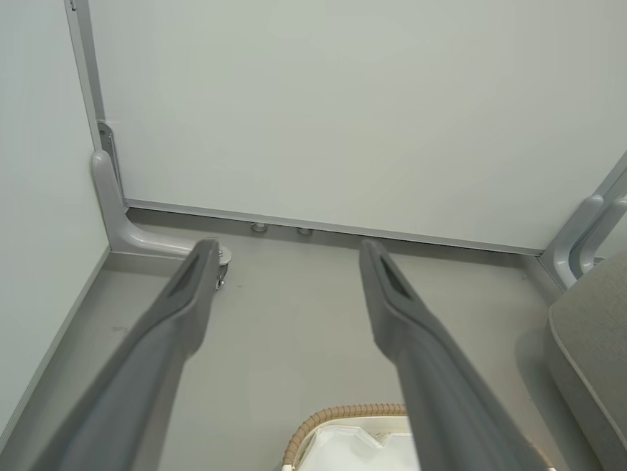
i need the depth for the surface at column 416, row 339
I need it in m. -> I'd estimate 0.074m.
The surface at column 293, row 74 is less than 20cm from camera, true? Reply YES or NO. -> NO
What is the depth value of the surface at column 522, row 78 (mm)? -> Its depth is about 578mm.
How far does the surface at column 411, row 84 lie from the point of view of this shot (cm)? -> Depth: 56.9cm.
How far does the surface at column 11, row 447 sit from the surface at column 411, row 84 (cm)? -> ~76.3cm
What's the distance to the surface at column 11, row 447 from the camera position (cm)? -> The surface at column 11, row 447 sits about 38.8cm away.
